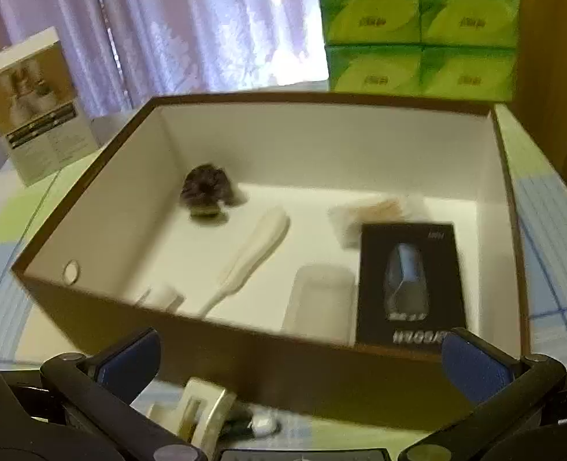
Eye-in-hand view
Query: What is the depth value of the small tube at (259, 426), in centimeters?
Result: Somewhere near 28.9 centimeters.
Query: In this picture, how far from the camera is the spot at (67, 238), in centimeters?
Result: Its depth is about 33.5 centimeters.
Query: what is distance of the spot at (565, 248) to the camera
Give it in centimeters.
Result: That's 36.0 centimeters.
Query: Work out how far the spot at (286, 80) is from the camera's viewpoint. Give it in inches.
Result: It's about 58.9 inches away.
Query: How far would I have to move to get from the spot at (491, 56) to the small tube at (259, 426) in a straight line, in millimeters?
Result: About 520 millimeters, straight-line.
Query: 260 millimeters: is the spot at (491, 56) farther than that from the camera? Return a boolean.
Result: true
